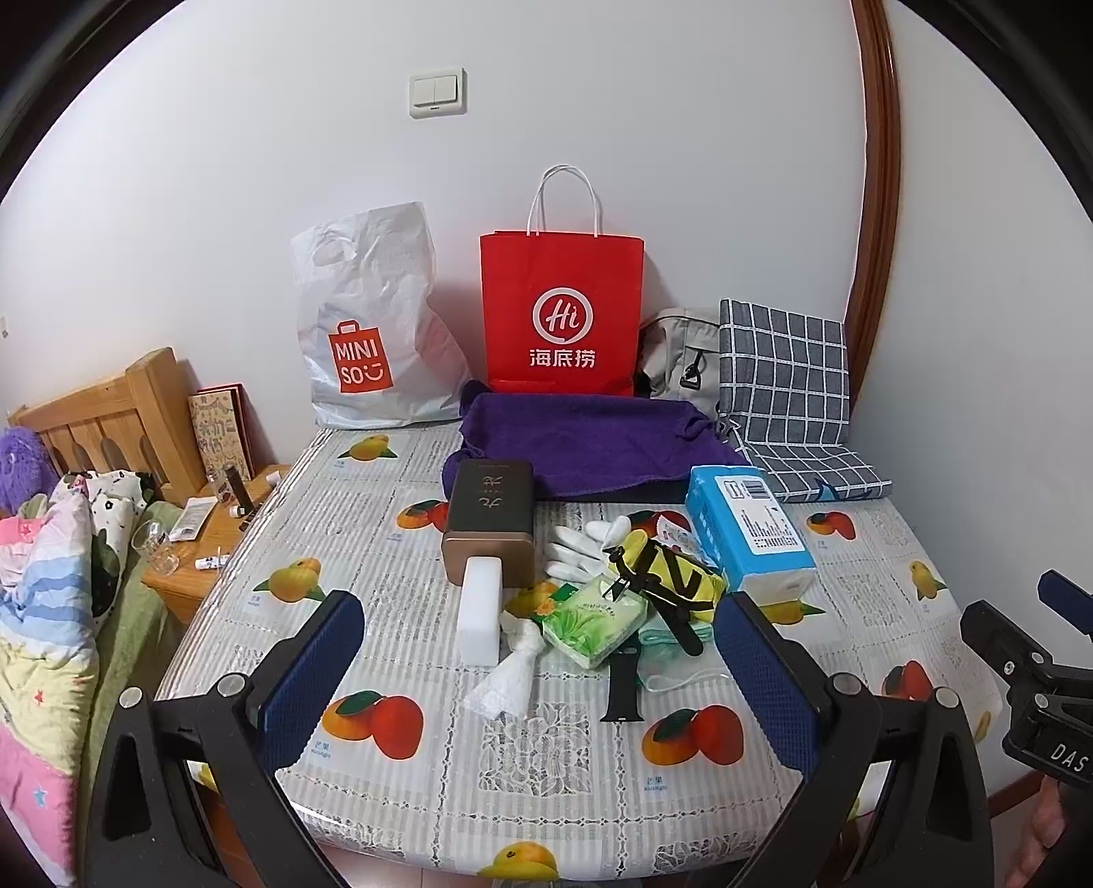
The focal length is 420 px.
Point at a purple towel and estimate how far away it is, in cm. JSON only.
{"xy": [586, 445], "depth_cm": 57.3}
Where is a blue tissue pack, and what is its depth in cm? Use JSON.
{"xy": [742, 525], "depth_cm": 36.6}
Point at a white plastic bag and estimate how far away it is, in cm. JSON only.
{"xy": [384, 362], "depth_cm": 51.8}
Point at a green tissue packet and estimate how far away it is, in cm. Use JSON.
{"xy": [586, 627], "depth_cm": 30.8}
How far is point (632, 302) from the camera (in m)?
0.555
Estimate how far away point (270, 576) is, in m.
0.368
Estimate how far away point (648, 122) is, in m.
0.475
